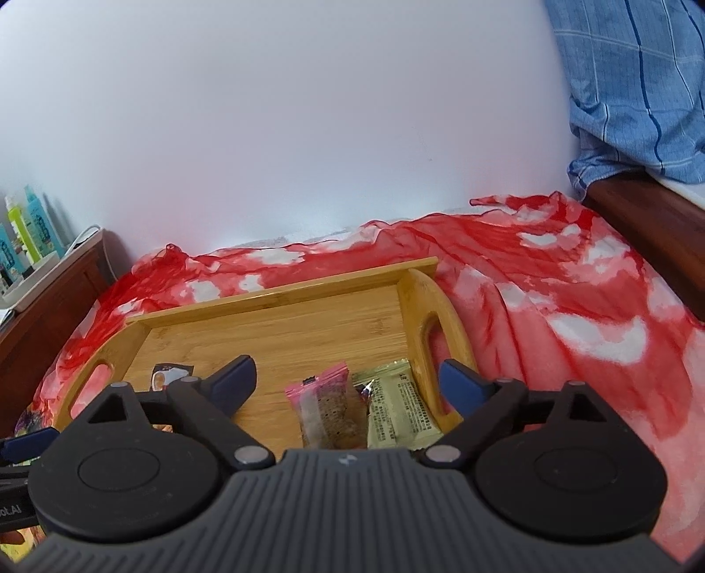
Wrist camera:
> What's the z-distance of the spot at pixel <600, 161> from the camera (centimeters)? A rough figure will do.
Around 37 centimeters.
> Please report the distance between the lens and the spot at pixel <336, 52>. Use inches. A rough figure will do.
Around 16 inches.
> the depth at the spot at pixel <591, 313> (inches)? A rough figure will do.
Around 9 inches.
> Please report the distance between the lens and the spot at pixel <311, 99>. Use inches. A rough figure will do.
Around 18 inches.
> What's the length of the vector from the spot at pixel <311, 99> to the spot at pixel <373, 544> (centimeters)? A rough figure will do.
Around 53 centimeters.
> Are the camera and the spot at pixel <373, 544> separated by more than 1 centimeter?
Yes.
